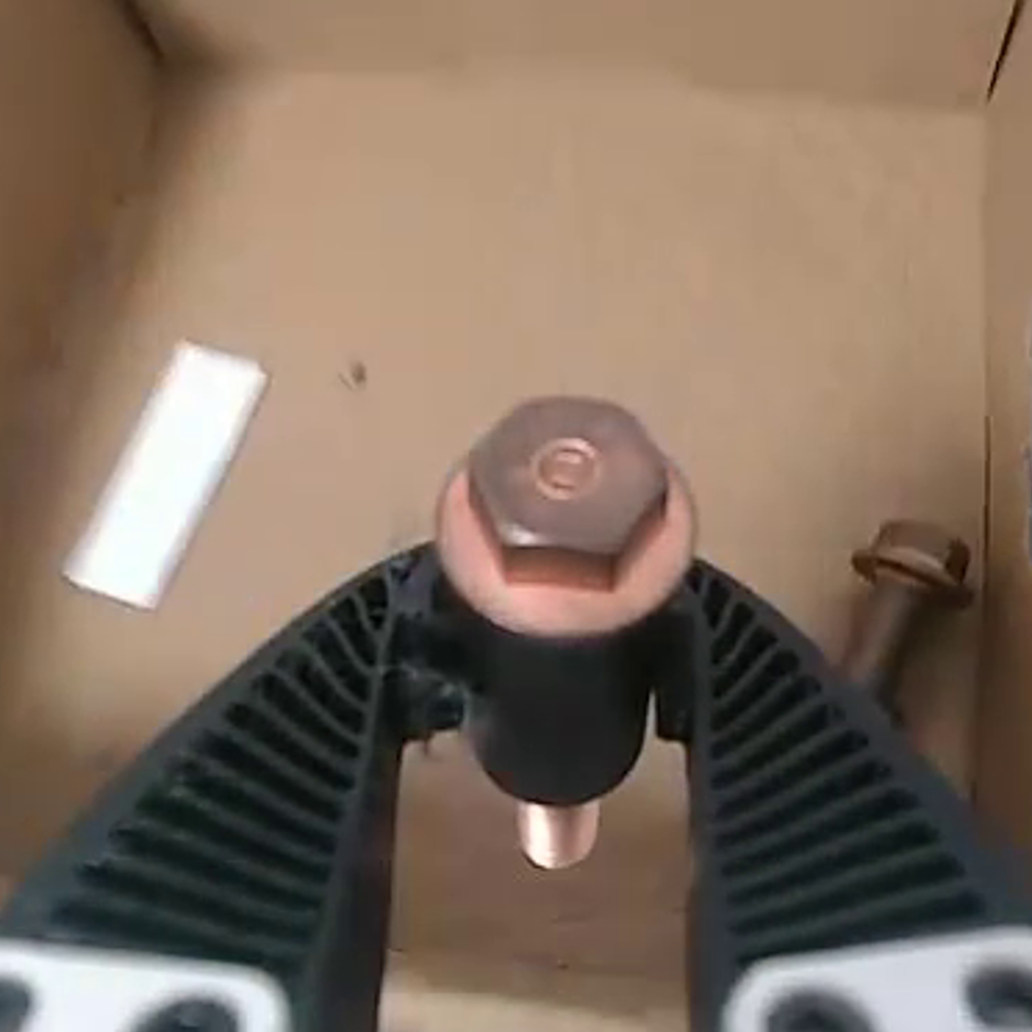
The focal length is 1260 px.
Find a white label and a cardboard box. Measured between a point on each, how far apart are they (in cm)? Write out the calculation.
White label: pixel (165, 475), depth ≈ 24.0 cm
Cardboard box: pixel (547, 234), depth ≈ 25.8 cm
Offset across the image ≈ 8.6 cm
Depth offset = 25.8 − 24.0 = 1.8 cm
Straight-line distance = √(offset across the image² + depth offset²) = √(8.6² + 1.8²) = 8.8 cm
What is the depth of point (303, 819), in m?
0.092
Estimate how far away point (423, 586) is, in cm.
11.9
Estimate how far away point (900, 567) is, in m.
0.215
